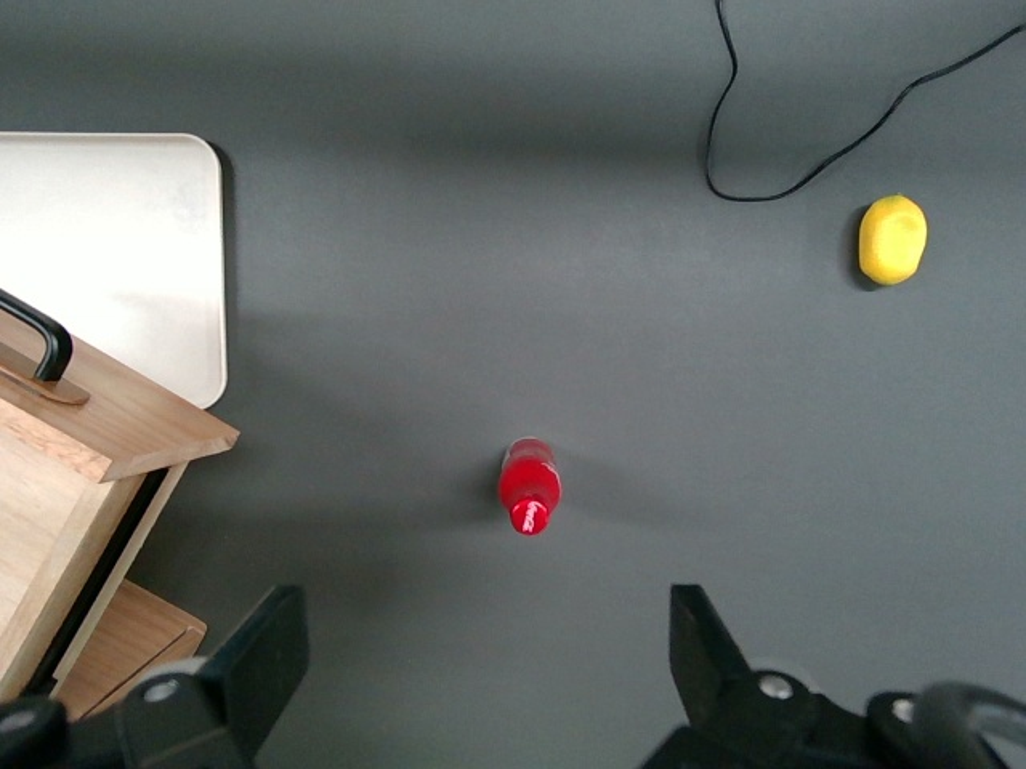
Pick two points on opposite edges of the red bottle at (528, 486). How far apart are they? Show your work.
Actual span ~ 4.9 cm
Edges: (499, 486), (560, 486)
Span in pixels = 560 - 499 = 61 px
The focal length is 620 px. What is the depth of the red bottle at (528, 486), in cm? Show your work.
Depth = focal length * actual span / span in pixels = 620 * 4.9 / 61 = 49.8 cm
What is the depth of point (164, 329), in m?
0.61
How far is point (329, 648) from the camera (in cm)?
64.0
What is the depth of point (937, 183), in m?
0.60
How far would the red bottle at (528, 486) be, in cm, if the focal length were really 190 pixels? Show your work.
Depth = focal length * actual span / span in pixels = 190 * 4.9 / 61 = 15.3 cm
